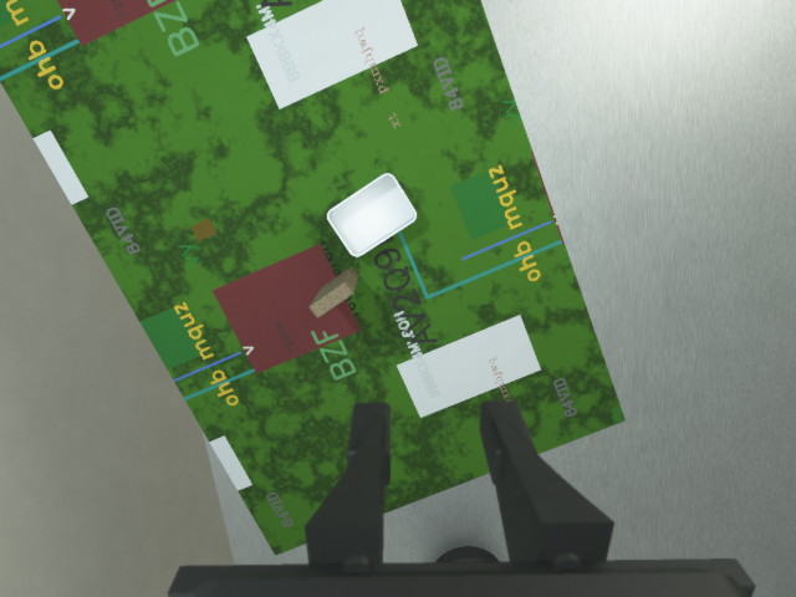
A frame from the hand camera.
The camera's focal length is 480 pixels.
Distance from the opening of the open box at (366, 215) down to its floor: 2.2 centimeters
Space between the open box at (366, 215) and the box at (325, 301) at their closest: 1.4 centimeters
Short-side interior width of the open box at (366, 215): 4.8 centimeters
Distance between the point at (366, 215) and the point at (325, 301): 11.0 centimeters
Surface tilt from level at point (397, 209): 0 deg
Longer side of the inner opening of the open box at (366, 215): 7.1 centimeters
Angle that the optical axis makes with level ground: 76 deg
